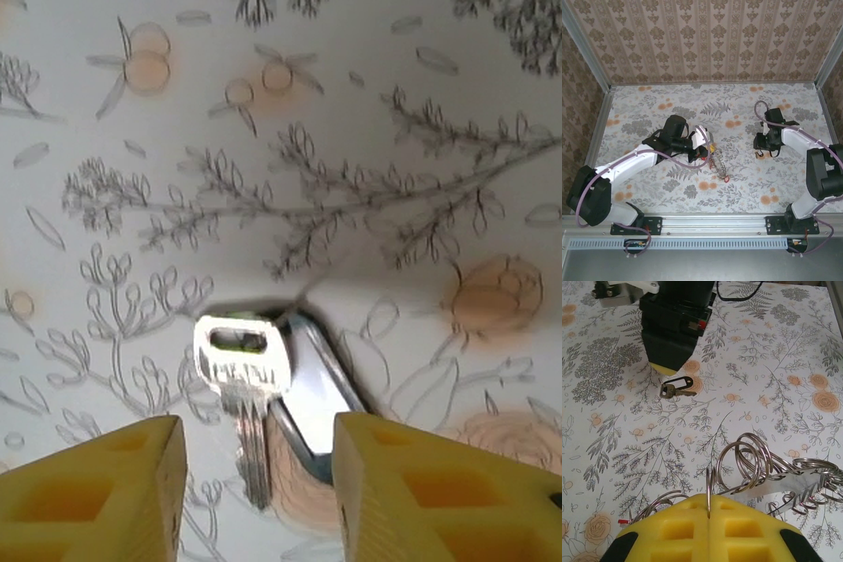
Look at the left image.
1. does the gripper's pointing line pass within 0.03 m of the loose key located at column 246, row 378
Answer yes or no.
Yes.
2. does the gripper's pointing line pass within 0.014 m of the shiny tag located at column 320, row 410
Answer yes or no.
No.
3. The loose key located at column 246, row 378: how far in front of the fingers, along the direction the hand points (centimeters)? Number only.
3.4
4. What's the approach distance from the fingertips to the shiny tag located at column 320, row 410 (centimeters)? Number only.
2.8
